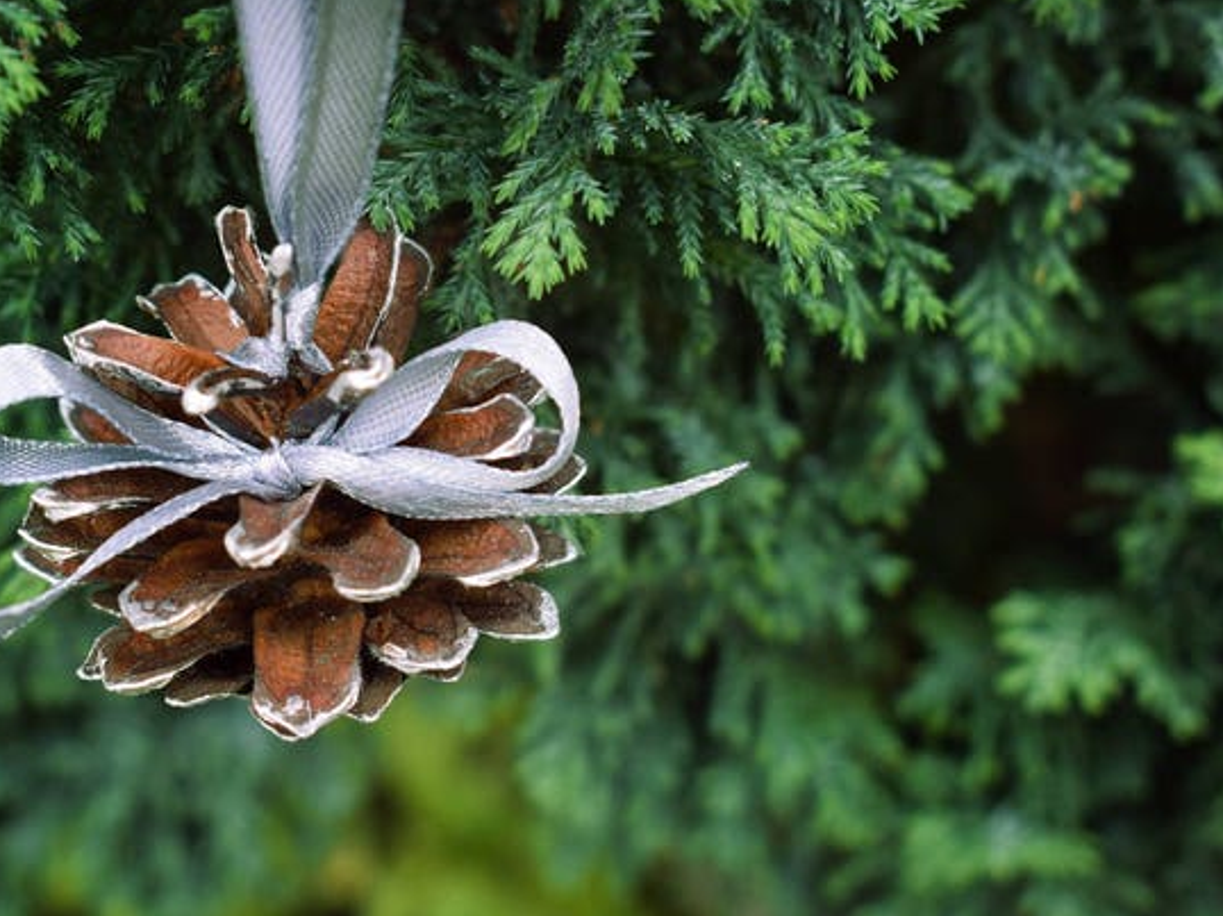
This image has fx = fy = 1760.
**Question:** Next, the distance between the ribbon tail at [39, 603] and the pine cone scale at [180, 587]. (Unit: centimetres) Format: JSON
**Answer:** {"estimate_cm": 1.6}

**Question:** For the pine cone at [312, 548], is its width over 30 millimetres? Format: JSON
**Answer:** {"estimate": true}

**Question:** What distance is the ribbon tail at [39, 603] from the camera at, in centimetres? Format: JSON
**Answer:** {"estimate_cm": 20.0}

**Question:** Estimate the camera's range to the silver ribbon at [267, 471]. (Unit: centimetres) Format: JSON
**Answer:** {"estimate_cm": 20.7}

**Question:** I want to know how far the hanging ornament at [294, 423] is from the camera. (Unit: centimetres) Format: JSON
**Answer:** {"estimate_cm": 21.0}

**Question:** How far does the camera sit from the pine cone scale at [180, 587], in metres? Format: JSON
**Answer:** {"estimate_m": 0.206}

